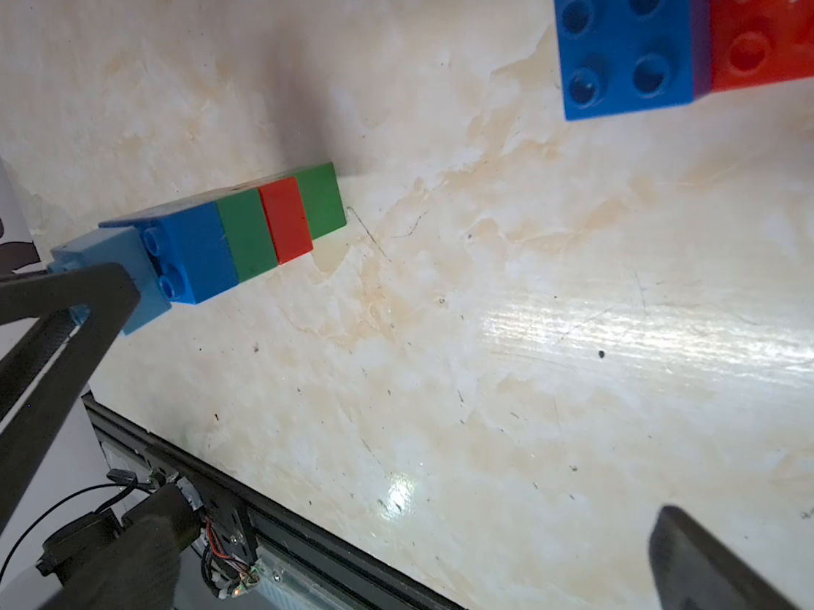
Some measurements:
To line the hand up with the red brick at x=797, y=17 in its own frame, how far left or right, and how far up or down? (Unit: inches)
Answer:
The sideways and vertical offset from the gripper's axis to the red brick at x=797, y=17 is 3.5 in to the right and 3.3 in up.
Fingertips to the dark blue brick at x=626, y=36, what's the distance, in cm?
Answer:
11.8 cm, roughly.
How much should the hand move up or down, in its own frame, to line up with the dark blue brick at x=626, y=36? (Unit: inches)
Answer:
In gripper coordinates, the vertical correction needed to align with the dark blue brick at x=626, y=36 is 3.2 in up.
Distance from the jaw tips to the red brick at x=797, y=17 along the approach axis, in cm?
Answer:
Roughly 6.4 cm.
